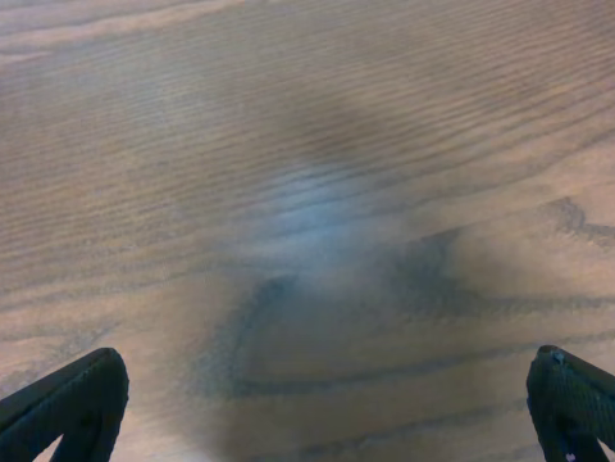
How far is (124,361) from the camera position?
0.575 ft

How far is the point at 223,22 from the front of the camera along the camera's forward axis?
0.842 feet

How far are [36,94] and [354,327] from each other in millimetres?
222

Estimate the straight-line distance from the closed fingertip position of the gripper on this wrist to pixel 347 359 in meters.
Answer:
0.08

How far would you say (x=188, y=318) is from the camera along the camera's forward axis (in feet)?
0.59

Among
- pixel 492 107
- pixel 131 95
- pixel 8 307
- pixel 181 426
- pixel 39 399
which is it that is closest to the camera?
pixel 39 399

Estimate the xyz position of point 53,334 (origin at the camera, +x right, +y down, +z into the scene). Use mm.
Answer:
(-109, 44, 182)

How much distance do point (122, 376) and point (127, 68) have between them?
206mm

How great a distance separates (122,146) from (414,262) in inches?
6.34

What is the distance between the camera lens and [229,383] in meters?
0.17

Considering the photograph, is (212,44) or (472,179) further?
(212,44)

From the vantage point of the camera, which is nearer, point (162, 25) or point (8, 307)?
point (8, 307)

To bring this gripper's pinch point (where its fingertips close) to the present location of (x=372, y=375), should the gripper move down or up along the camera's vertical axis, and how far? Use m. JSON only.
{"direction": "down", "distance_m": 0.023}

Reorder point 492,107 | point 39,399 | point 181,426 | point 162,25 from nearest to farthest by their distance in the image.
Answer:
point 39,399
point 181,426
point 492,107
point 162,25

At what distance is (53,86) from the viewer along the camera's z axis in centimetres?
24.4

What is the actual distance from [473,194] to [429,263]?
0.140 ft

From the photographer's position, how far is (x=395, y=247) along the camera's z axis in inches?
7.39

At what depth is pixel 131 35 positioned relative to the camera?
0.26 metres

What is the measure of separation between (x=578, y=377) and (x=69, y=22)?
32.0 centimetres

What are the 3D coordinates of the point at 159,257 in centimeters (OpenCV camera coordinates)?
(-6.8, 1.2, 19.4)

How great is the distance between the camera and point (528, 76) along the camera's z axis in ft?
0.73

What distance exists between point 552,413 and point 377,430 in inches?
3.40

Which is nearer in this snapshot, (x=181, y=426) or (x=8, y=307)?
(x=181, y=426)

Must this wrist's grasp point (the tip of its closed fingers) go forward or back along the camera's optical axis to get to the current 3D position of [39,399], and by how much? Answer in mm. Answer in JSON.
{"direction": "back", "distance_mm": 24}

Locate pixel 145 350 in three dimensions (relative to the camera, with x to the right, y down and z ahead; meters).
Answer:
(-0.068, 0.050, 0.176)

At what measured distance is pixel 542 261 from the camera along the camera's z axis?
180mm

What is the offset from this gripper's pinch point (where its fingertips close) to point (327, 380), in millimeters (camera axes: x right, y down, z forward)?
(5, 25, 72)
